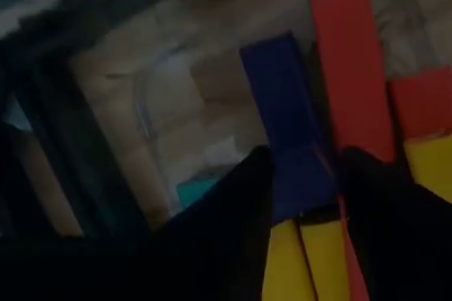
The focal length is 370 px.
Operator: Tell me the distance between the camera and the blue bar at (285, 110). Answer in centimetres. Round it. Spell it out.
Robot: Fifteen centimetres
